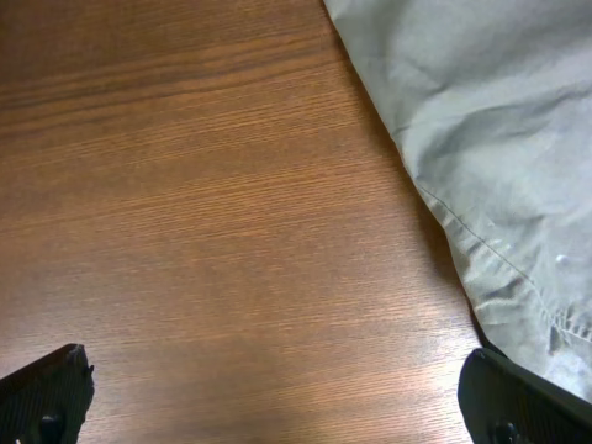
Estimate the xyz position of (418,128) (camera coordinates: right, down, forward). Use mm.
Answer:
(72, -55, 241)

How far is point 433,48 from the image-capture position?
0.23m

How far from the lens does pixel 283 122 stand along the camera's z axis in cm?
27.9

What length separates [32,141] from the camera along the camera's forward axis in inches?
11.34

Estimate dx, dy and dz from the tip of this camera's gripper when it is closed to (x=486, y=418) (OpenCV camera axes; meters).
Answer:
(0.046, 0.007, -0.007)

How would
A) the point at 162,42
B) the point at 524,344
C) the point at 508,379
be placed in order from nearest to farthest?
the point at 508,379, the point at 524,344, the point at 162,42

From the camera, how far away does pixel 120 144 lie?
0.938 feet

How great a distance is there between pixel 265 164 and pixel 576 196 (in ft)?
0.64

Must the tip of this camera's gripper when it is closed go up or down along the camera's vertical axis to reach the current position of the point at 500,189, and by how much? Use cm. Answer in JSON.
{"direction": "up", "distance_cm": 5.4}

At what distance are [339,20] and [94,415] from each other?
1.152ft

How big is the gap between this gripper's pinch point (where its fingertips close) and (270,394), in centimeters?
23.4

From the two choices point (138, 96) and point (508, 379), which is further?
point (138, 96)

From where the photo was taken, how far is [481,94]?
0.765ft

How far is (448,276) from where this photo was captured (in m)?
0.29

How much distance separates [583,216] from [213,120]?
0.24 m

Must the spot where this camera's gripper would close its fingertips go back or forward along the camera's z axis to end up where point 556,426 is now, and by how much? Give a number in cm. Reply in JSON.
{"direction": "back", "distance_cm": 2.8}

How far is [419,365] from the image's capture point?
0.980 feet

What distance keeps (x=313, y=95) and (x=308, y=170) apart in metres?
0.05

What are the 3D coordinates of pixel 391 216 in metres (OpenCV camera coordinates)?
(0.067, -0.004, 0.285)

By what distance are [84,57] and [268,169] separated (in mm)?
156

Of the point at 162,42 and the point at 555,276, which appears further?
the point at 162,42

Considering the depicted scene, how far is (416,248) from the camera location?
11.32 inches

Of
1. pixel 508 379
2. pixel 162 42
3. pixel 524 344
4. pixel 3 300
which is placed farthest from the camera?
pixel 3 300

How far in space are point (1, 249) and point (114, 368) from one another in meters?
0.13

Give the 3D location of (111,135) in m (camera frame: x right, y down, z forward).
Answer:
(-0.135, -0.064, 0.285)

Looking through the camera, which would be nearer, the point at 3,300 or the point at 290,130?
the point at 290,130

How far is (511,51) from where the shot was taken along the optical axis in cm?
23.0
